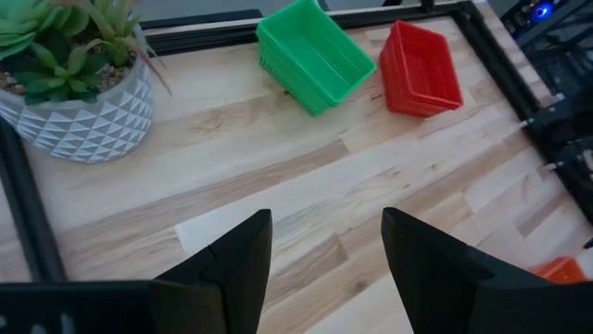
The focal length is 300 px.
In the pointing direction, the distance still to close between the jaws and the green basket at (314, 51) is seventeen inches.
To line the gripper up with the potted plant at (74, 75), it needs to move seven inches to the left.
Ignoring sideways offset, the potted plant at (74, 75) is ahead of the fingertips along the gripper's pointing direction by six inches.
